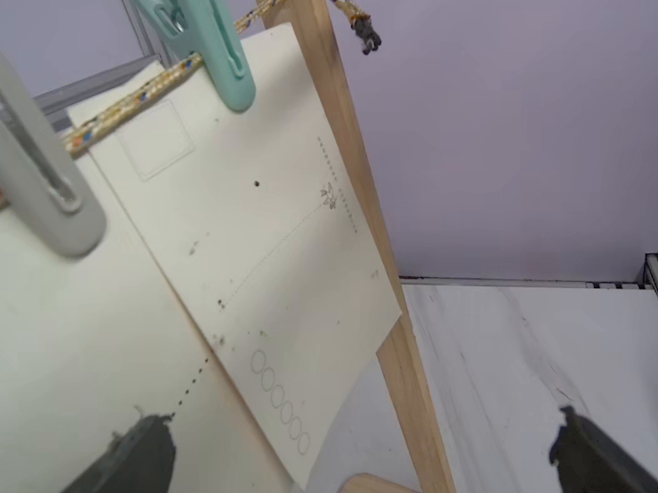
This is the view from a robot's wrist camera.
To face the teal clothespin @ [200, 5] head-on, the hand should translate 5.1 cm left and 7.9 cm up.
